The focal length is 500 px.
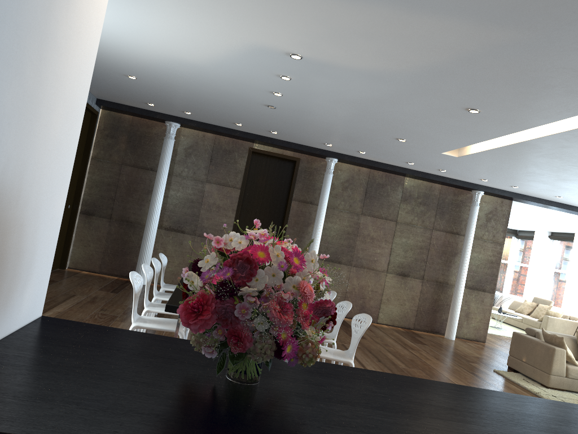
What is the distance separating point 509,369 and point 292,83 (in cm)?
561

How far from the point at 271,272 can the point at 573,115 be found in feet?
13.7

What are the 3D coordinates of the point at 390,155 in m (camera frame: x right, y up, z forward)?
(1.69, 1.03, 8.31)

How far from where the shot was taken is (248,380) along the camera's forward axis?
1.66 meters

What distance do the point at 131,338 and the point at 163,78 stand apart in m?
4.96

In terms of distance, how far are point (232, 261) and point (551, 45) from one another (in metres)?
2.90

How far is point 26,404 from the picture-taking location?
1.19 metres

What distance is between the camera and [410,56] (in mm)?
3977

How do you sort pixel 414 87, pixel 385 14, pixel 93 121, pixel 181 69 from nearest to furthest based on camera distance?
pixel 385 14 → pixel 414 87 → pixel 181 69 → pixel 93 121

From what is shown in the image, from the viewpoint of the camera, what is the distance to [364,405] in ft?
5.55

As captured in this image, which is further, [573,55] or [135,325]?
[135,325]

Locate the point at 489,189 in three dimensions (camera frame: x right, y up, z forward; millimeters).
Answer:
(3818, 521, 9523)

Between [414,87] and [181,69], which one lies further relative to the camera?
[181,69]

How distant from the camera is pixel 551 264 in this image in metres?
15.7

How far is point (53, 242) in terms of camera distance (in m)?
1.95

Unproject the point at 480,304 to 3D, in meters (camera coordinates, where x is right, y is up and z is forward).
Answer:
(3.82, -1.74, 9.97)

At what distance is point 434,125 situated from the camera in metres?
5.89

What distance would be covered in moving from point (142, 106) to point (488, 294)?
746cm

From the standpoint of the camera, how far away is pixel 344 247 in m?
9.58

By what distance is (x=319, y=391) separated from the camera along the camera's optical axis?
1.75 meters

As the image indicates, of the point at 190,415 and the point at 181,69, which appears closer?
the point at 190,415

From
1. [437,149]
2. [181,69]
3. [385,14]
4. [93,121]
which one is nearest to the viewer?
[385,14]

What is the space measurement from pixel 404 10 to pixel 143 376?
276 centimetres
